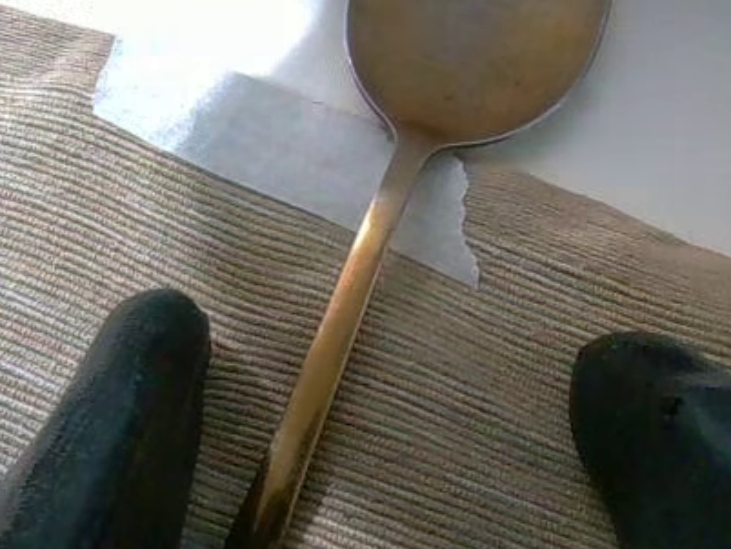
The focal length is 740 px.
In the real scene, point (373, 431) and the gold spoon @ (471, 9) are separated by 68 mm, point to point.
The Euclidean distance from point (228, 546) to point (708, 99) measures 96 mm.
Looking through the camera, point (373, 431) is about 98 mm away.
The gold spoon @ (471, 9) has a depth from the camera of 119 mm.
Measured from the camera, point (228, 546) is 90 mm away.
